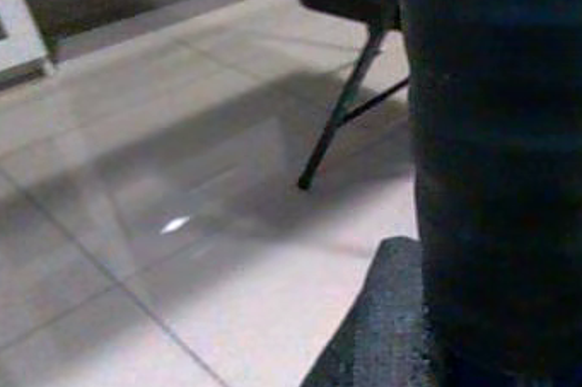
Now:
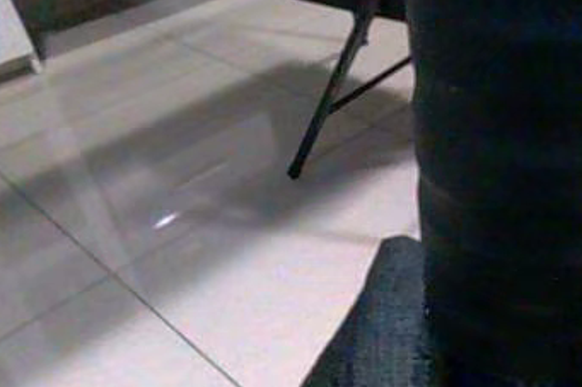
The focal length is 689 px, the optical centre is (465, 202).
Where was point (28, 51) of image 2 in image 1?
[40, 55]
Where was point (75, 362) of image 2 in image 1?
[79, 372]
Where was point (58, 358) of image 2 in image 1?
[61, 368]
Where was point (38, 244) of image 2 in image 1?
[45, 250]
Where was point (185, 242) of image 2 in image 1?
[192, 252]
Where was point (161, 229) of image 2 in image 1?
[169, 235]
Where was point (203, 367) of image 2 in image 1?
[208, 381]
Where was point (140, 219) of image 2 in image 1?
[148, 225]
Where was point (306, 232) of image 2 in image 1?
[315, 244]
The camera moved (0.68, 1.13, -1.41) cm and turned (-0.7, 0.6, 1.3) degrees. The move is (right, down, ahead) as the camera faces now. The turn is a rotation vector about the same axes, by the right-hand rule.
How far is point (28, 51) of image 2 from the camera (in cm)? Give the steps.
Same point in image 1: (40, 55)
Lens distortion: small
Corrected for the turn = (40, 55) rotated by (0.7, -0.6, -1.3) degrees = (25, 55)
Disparity in y = 55 - 51 = 4 px, too small to triangulate
Estimated depth ≈ 152.7 cm
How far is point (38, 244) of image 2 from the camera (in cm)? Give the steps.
Same point in image 1: (45, 250)
Lens distortion: small
Corrected for the turn = (45, 250) rotated by (0.7, -0.6, -1.3) degrees = (37, 251)
Disparity in y = 251 - 244 = 7 px, too small to triangulate
Estimated depth ≈ 104.9 cm
